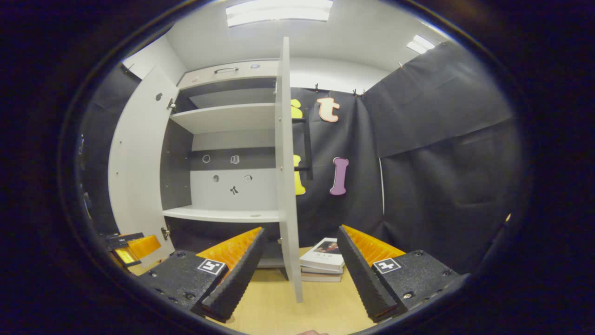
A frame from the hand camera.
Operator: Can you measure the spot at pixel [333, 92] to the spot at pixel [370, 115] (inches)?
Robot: 16.4
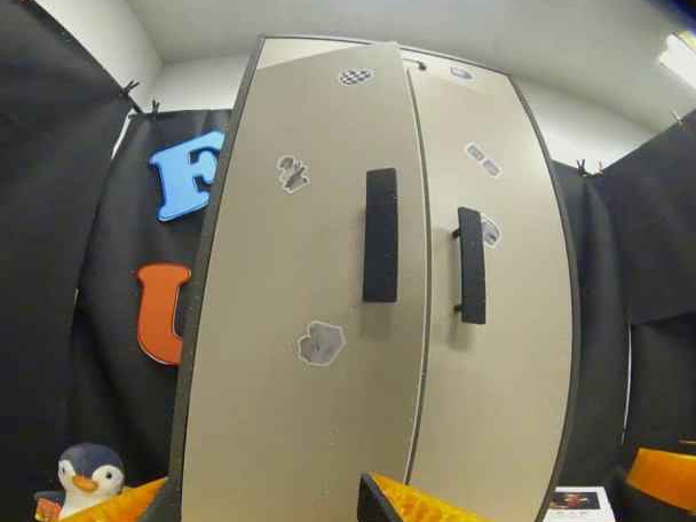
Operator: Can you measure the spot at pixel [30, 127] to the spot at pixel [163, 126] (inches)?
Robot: 21.7
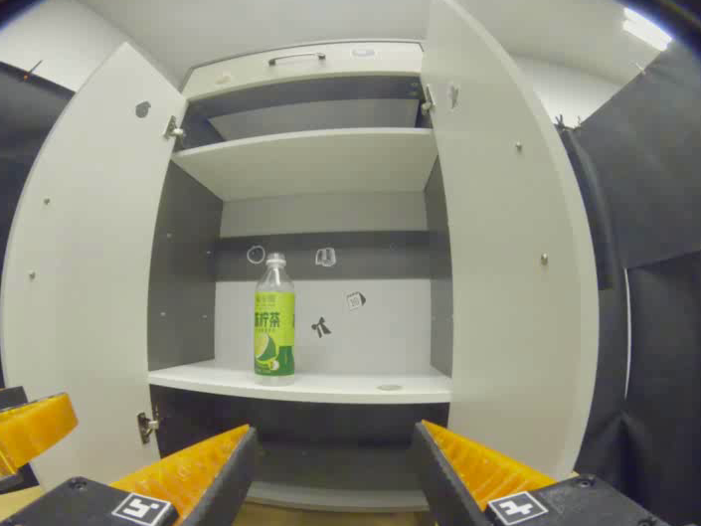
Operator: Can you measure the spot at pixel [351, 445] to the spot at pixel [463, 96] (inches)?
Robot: 30.3
